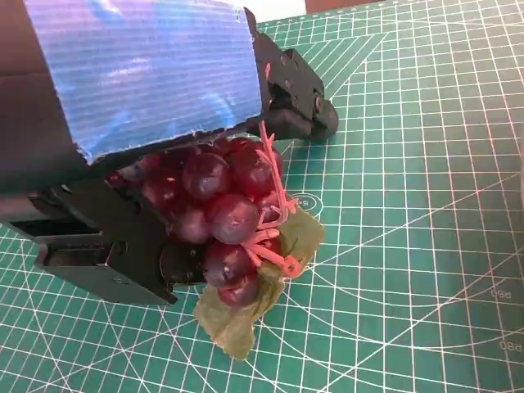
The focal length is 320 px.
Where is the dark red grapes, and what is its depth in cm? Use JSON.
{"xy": [220, 208], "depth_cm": 9.7}
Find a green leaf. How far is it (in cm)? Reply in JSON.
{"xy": [233, 328], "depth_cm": 12.0}
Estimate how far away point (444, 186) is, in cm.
14.6
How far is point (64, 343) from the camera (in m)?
0.153
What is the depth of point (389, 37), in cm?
21.4
